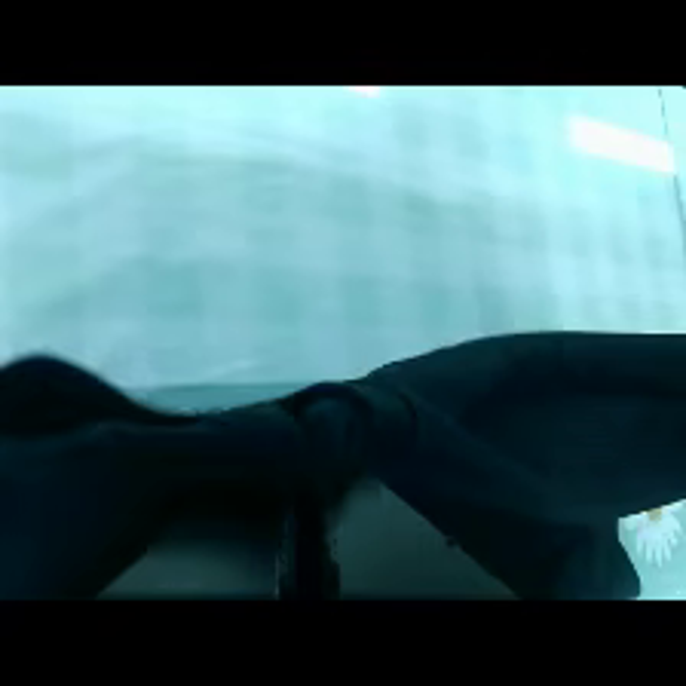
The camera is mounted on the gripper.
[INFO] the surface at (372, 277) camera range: 569 millimeters.
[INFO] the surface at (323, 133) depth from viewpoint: 574 millimeters.
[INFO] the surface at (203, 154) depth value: 501 millimeters.
